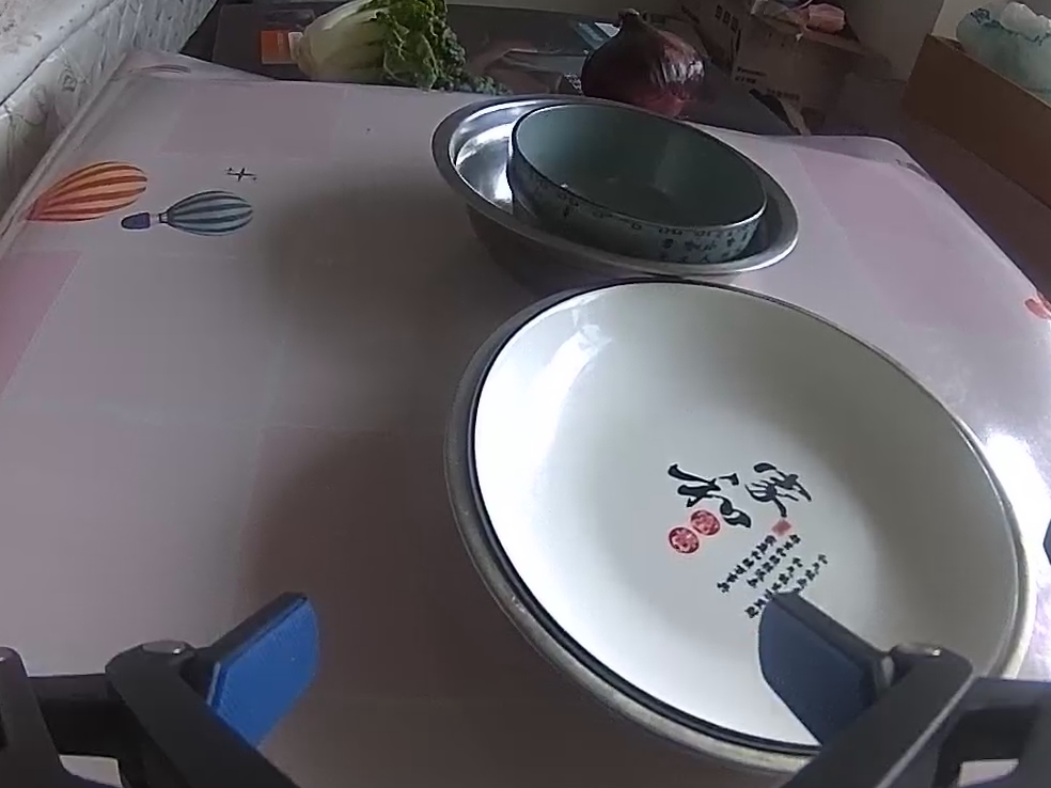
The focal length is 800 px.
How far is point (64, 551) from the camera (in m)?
0.208
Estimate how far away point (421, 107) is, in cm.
47.0
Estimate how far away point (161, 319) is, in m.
0.290
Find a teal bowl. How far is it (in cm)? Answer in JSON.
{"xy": [623, 179], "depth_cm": 36.8}
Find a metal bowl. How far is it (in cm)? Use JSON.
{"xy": [474, 141], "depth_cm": 36.2}
